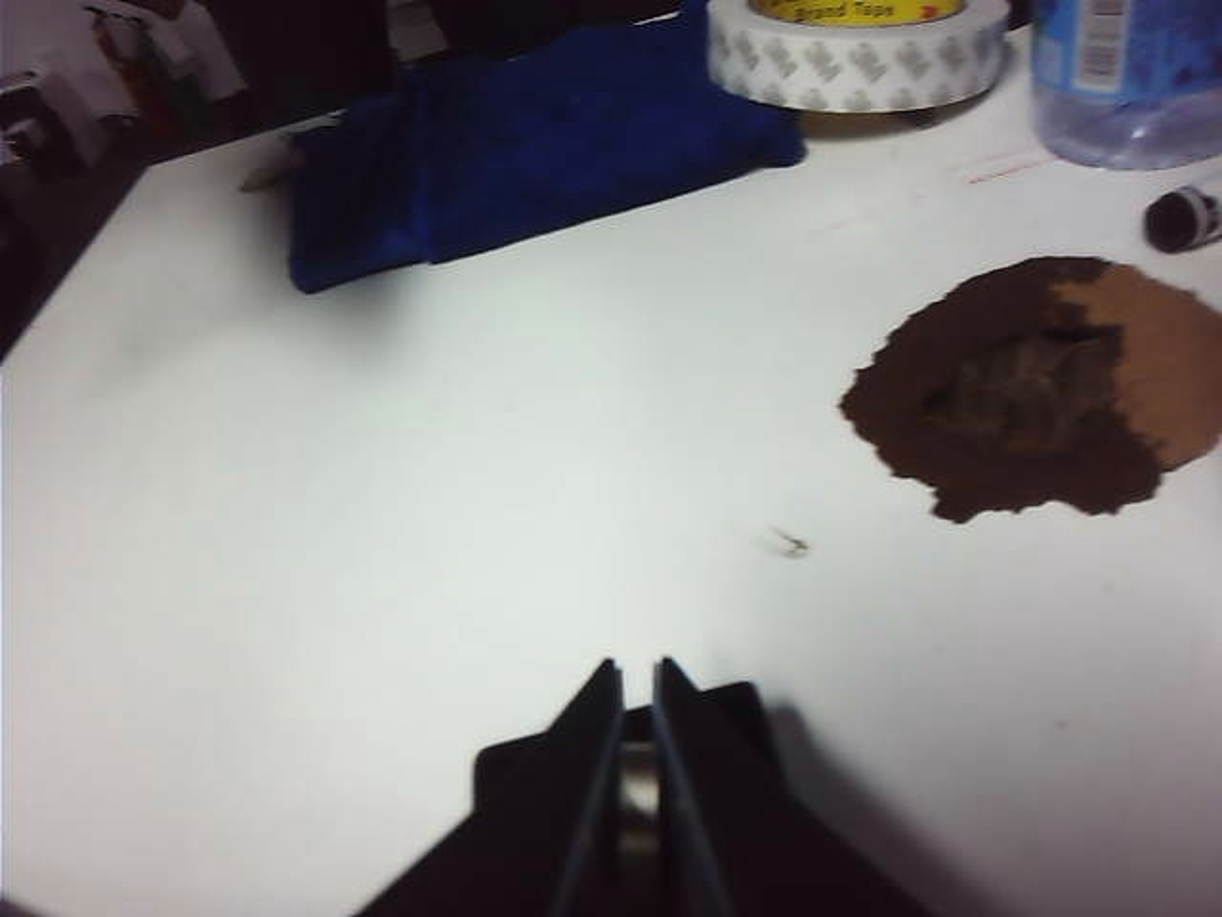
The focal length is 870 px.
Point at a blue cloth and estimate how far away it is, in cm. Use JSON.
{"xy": [516, 146], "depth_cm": 34.0}
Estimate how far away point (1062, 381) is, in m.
0.210
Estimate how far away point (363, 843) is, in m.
0.156
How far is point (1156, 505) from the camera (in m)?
0.177
